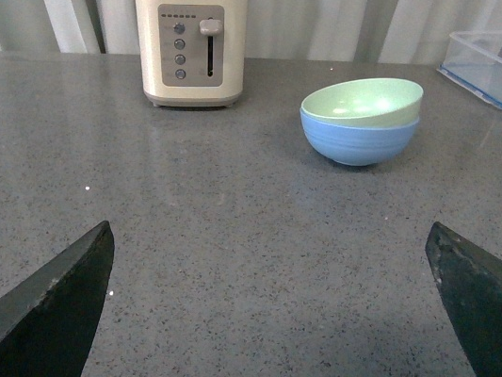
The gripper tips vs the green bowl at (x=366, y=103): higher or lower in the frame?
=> Lower
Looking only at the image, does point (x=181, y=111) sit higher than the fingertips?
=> Yep
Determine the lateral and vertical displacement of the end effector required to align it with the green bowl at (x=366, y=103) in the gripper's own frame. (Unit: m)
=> 0.170 m right, 0.117 m down
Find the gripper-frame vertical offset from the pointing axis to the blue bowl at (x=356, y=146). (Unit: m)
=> 0.121 m down
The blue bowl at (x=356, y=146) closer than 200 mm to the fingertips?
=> Nope
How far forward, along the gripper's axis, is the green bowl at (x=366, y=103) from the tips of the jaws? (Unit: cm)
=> 38.5 cm
